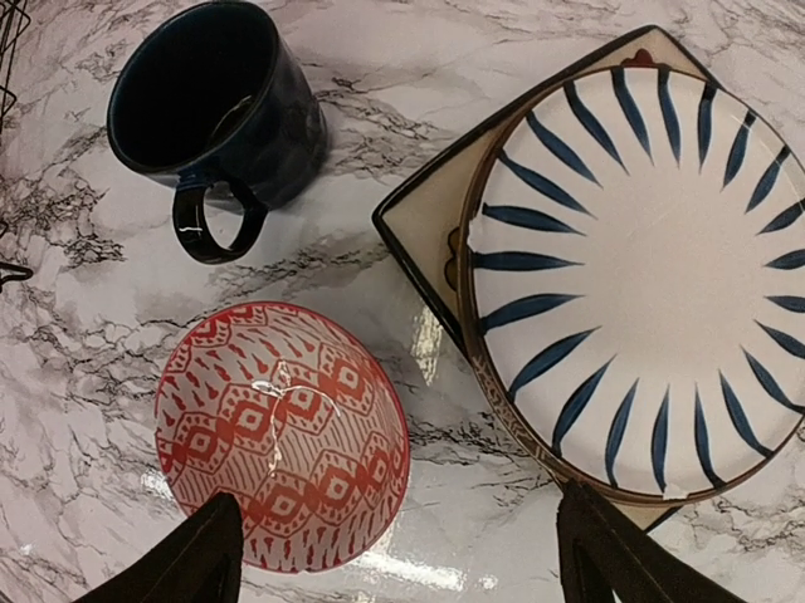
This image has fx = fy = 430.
What planar move lines the claw up with the mug, no forward motion? Give it in centimeters. Reply in plain English. -> The offset is 10.5 centimeters left and 9.1 centimeters up.
Does the ray from the fingers go within 2 centimeters of the dark square plate at (420, 228)? -> No
How far must the end effector travel sideways and vertically to aim directly at the striped plate at (642, 275)? Give it in centimeters. Reply in plain English. -> 11.1 centimeters right and 2.2 centimeters up, roughly.
The red bowl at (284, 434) sideways from the fingers: how far? Give it in centimeters. Reply in plain English. -> Probably 5.5 centimeters left.
Quick check: fingertips to the striped plate at (642, 275), along the approach axis, how far? Give it in centimeters. Reply in plain English. -> 9.6 centimeters more.
